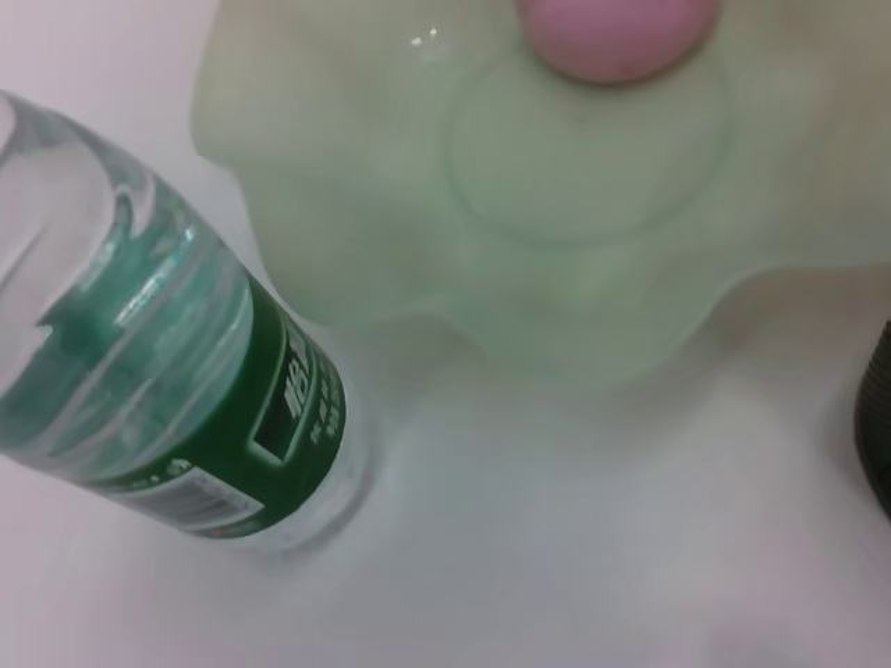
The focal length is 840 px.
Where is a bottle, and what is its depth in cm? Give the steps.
Position in the image: (162, 388)
Endpoints: (98, 491), (208, 227)
Size in the image = sqrt((208 - 98)^2 + (491 - 227)^2) = 286 px
Physical size ≈ 5.7 cm
Distance from the camera = focal length * physical size / size in the image = 840 * 5.7 / 286 = 16.7 cm
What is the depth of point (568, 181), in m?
0.266
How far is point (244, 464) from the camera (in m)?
0.182
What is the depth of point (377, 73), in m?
0.288
